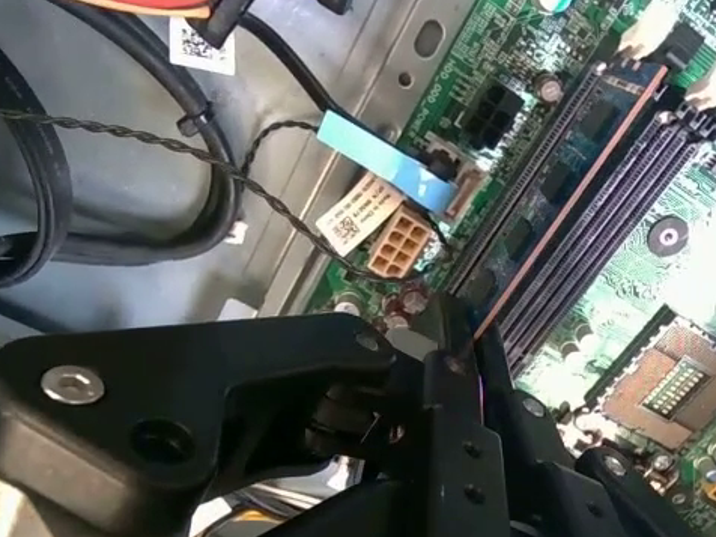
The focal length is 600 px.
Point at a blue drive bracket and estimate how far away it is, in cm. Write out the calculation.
Pixel: (339, 133)
Edge pixels: (322, 120), (449, 202)
Span in pixels = √((449 - 322)² + (202 - 120)²) = 151 px
True span ≈ 3.5 cm
Depth = focal length × true span / span in pixels = 600 × 3.5 / 151 = 13.9 cm
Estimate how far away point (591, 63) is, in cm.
14.3
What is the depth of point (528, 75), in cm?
14.8
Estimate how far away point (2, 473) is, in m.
0.07
